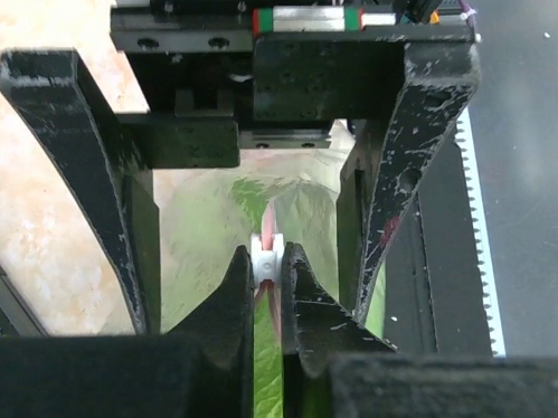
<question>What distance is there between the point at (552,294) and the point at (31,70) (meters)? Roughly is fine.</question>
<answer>0.51 m</answer>
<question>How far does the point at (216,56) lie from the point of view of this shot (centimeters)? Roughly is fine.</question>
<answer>16 cm</answer>
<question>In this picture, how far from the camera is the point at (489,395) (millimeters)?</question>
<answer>33 mm</answer>
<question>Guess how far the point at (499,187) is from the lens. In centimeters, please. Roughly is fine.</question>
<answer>51 cm</answer>
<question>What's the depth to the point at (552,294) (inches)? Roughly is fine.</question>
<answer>19 in</answer>
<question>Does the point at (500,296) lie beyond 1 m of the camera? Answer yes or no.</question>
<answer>no</answer>
